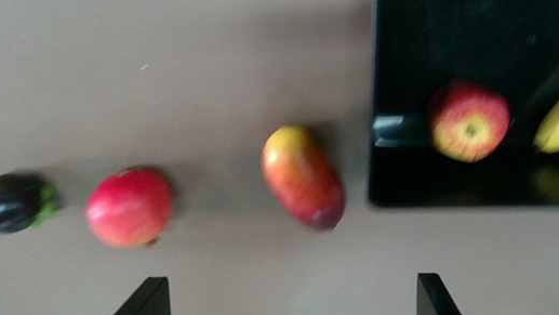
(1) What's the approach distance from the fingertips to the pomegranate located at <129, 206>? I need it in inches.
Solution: 9.6 in
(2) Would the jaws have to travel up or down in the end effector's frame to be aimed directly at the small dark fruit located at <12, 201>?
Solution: Down
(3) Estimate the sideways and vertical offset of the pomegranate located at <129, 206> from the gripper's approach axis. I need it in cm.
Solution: 18.1 cm left; 3.9 cm down
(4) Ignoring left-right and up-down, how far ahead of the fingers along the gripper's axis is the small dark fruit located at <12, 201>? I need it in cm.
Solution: 26.3 cm
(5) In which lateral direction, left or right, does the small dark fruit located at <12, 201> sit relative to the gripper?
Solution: Left
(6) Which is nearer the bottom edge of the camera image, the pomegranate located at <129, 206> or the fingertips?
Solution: The fingertips
